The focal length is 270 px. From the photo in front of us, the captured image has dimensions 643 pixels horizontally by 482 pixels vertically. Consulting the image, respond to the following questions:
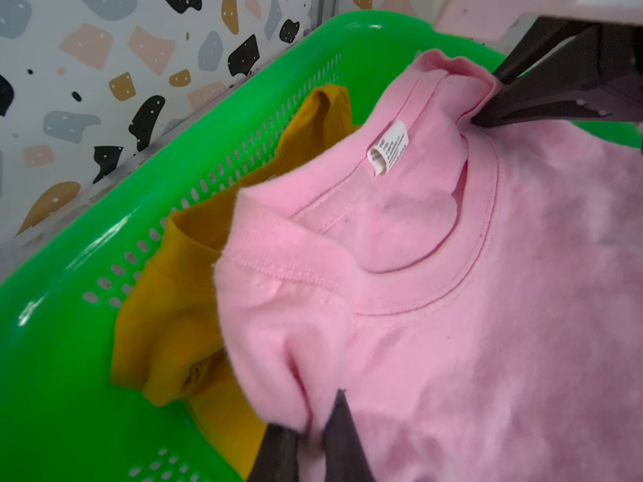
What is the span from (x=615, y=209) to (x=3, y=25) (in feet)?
1.262

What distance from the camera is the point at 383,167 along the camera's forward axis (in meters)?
0.141

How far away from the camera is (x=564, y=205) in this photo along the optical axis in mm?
157

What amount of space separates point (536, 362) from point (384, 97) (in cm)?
14.5

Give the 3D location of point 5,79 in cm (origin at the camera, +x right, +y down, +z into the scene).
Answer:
(-21.6, -10.3, 18.1)

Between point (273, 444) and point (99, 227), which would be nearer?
point (273, 444)

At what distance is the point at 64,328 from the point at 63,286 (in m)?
0.018

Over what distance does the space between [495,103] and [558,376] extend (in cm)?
12.8

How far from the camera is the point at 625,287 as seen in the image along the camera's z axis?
0.130m

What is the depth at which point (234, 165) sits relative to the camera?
173mm

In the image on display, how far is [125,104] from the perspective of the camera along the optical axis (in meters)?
0.258

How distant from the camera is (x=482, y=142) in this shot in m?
0.165

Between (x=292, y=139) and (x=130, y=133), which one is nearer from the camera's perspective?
(x=292, y=139)

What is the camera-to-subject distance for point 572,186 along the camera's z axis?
0.160 m

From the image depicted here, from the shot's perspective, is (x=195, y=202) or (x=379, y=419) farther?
(x=195, y=202)

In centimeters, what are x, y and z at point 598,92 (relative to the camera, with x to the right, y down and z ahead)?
(10.4, -5.2, 10.5)

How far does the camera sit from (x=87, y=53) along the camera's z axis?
8.47 inches
